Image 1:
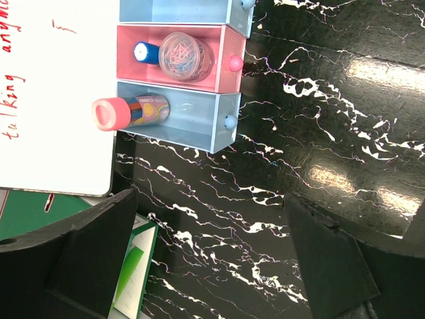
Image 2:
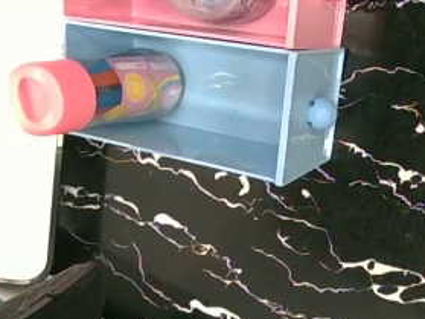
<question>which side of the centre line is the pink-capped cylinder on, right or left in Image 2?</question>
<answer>Left</answer>
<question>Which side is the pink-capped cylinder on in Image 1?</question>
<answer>Left</answer>
